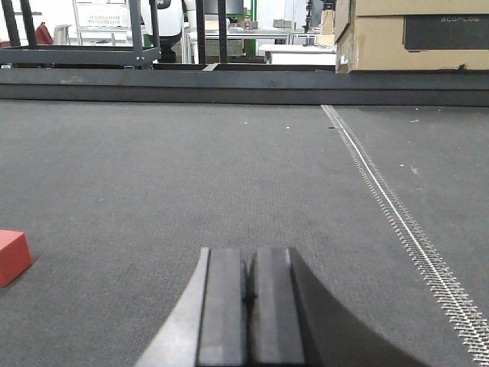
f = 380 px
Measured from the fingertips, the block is 0.289 m away.
